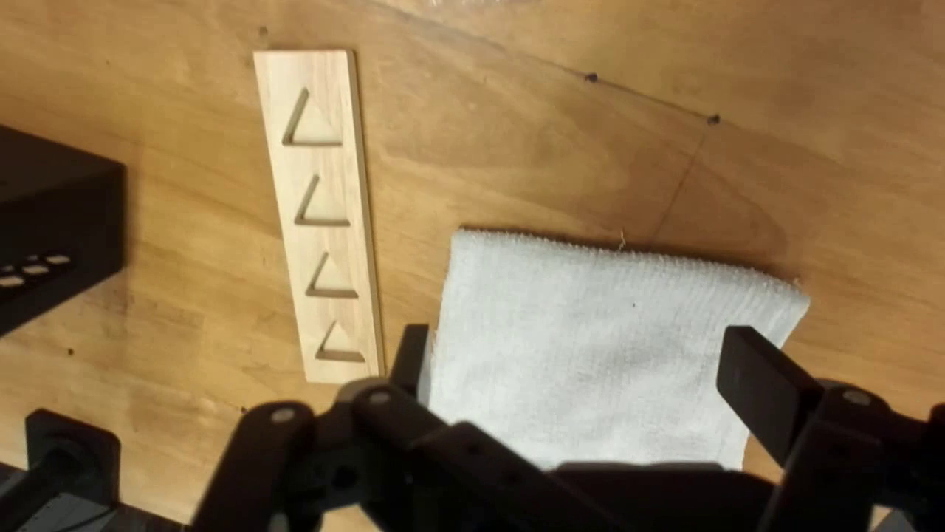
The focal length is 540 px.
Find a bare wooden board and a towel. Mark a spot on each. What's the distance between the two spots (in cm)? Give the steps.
Bare wooden board: pixel (322, 240), depth ≈ 33.9 cm
Towel: pixel (590, 346), depth ≈ 33.7 cm
Gap across the image ≈ 18.0 cm
Depth gap = 33.9 - 33.7 = 0.2 cm
Distance = sqrt(gap across the image^2 + depth gap^2) = sqrt(18.0^2 + 0.2^2) = 18.0 cm
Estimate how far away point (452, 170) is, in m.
0.318
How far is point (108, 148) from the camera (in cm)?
34.3
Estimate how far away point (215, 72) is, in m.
0.314
